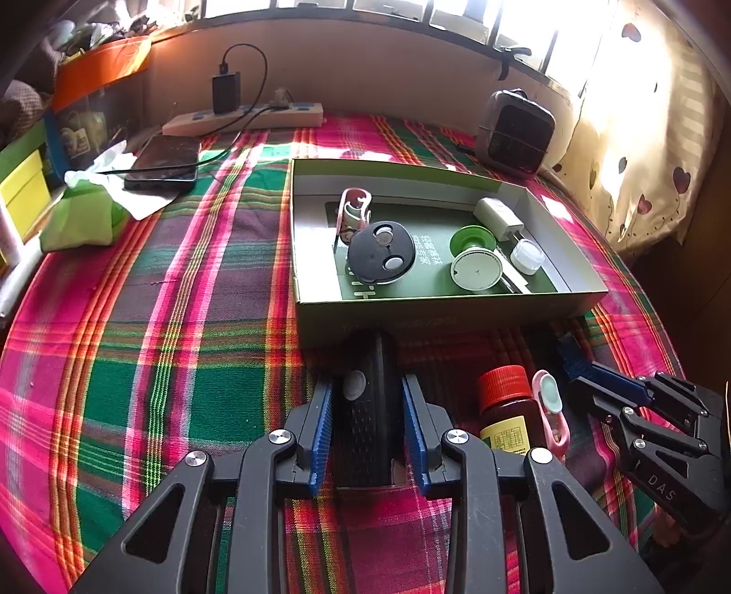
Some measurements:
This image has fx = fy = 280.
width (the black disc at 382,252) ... 1.6 inches
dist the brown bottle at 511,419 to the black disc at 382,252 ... 4.5 inches
